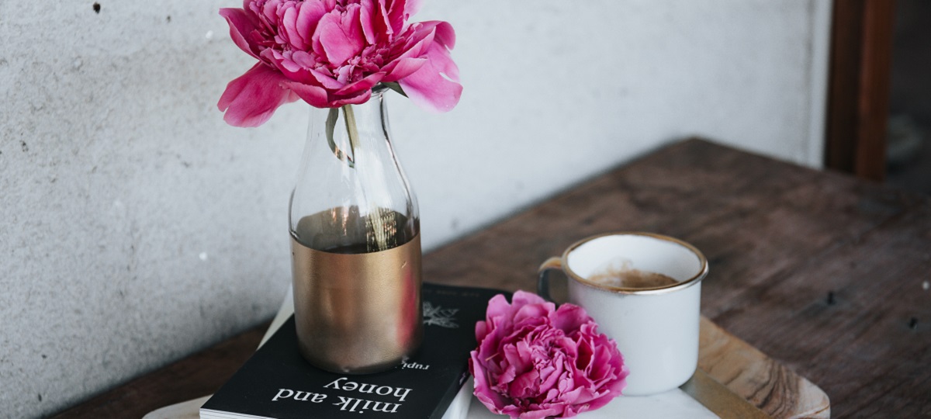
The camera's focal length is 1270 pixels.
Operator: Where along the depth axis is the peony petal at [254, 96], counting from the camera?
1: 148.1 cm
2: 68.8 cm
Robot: 2: 68.8 cm
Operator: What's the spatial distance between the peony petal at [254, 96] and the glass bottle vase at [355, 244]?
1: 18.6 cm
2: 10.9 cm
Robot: 2: 10.9 cm
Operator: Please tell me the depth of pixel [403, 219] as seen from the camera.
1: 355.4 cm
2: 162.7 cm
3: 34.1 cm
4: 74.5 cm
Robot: 4: 74.5 cm
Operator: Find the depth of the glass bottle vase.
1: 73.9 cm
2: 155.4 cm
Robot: 1: 73.9 cm
